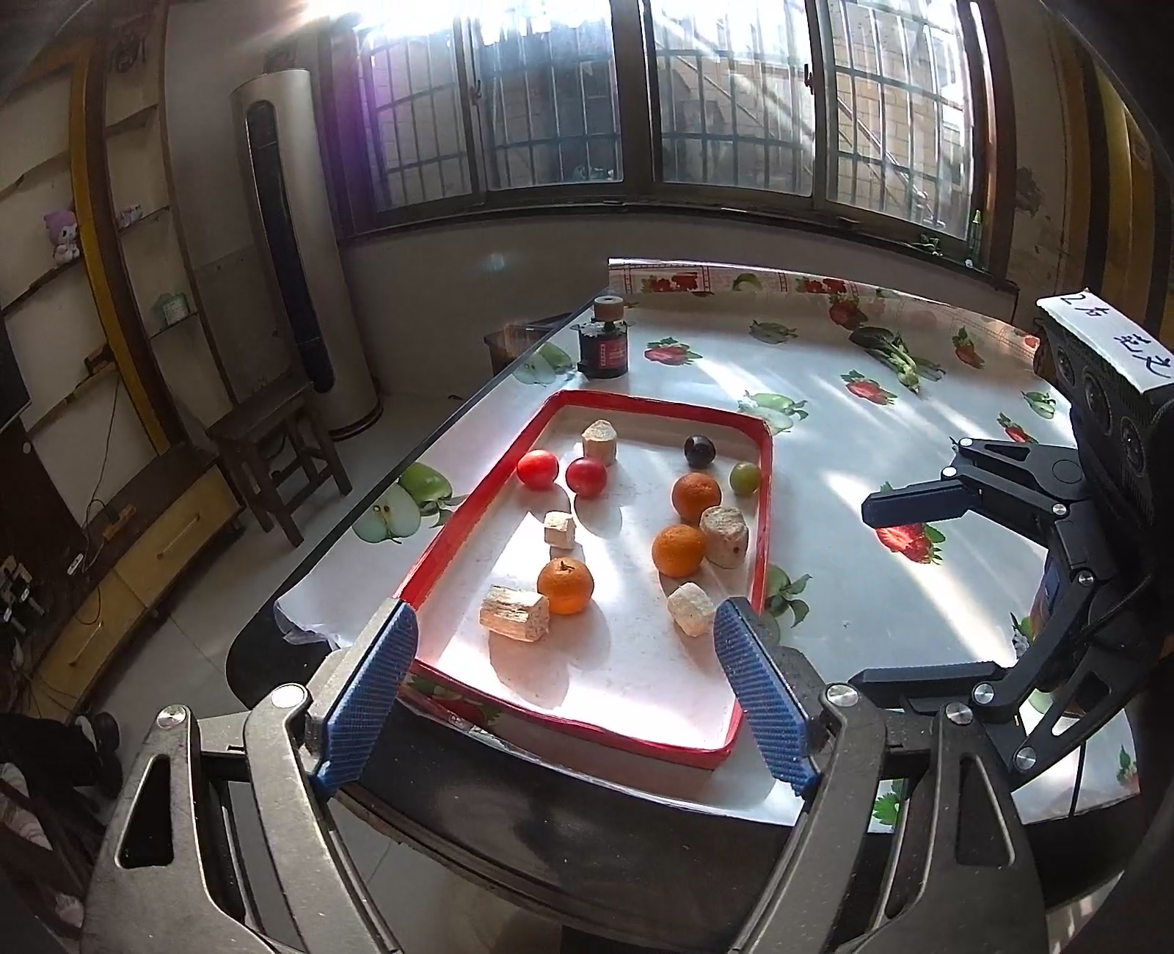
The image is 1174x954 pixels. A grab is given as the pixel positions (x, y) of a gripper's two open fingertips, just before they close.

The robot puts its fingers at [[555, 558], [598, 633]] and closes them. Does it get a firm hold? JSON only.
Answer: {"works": true}

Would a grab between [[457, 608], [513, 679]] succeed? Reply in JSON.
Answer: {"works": false, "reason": "slips"}

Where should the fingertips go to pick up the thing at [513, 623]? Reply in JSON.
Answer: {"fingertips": [[517, 578], [569, 647]]}

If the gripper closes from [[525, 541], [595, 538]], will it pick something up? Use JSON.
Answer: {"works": true}

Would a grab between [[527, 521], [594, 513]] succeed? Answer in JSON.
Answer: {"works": false, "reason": "misses"}

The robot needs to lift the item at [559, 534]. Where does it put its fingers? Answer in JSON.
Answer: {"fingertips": [[531, 538], [589, 540]]}

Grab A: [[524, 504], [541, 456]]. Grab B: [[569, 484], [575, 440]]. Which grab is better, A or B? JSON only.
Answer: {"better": "A", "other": "slips"}

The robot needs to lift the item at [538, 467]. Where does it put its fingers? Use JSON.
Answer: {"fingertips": [[522, 499], [565, 464]]}

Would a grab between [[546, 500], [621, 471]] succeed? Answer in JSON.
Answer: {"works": true}

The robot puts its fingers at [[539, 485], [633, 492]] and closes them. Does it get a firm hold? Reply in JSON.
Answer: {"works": false, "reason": "blocked"}

